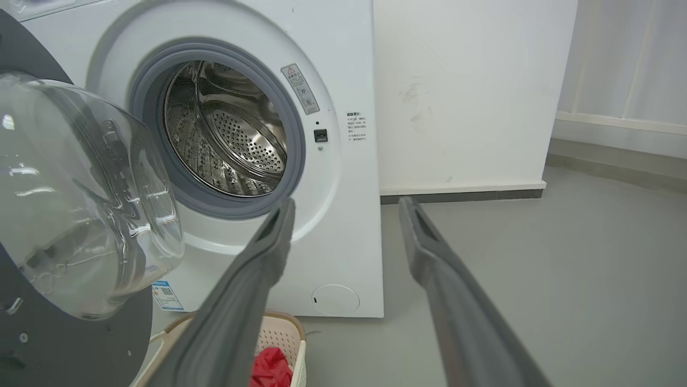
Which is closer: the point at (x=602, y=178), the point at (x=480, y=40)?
point at (x=480, y=40)
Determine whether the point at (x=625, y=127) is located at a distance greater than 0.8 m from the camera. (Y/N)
Y.
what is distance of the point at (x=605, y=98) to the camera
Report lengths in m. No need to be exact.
1.34
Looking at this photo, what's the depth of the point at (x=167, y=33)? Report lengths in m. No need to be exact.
0.41
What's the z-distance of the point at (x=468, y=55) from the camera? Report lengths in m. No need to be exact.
0.89
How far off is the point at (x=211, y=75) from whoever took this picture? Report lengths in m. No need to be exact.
0.81
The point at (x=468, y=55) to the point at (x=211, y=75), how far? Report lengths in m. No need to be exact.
0.84
